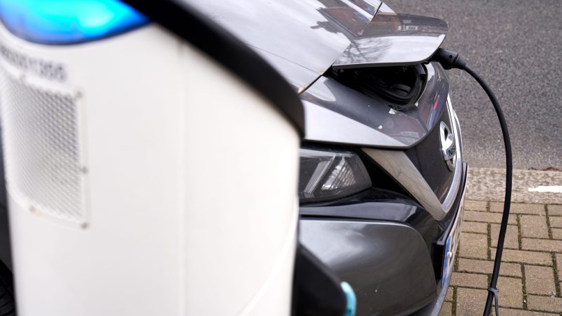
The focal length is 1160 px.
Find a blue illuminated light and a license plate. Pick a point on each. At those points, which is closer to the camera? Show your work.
Blue illuminated light: at (54, 3), depth ≈ 173.2 cm
License plate: at (452, 244), depth ≈ 277.3 cm
Comparison: 173.2 < 277.3
Closer: blue illuminated light
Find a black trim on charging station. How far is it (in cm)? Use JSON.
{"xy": [145, 1], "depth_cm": 170.2}
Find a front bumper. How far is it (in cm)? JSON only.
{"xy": [389, 244], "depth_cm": 254.0}
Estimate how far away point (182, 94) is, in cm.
174.5
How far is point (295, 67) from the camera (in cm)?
265.1
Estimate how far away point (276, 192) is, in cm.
188.2
